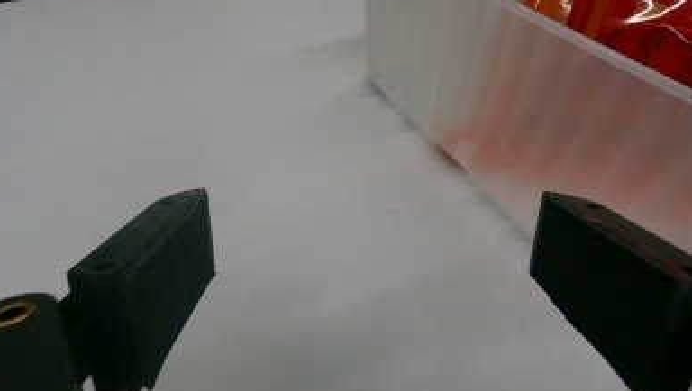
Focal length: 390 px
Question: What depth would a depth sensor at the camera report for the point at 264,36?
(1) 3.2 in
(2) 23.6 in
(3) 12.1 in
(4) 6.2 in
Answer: (3)

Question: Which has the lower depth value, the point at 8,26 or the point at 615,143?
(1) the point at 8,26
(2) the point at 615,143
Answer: (2)

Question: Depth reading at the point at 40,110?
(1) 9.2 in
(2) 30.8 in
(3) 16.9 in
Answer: (1)

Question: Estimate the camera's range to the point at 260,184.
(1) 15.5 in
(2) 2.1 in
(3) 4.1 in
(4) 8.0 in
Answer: (4)

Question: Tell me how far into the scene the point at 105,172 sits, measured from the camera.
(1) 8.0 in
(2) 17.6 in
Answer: (1)

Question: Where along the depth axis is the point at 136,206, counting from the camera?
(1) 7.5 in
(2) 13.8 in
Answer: (1)

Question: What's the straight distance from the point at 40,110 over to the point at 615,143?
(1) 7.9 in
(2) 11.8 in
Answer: (2)

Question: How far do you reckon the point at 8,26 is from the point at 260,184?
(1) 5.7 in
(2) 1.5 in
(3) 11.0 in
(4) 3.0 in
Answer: (3)

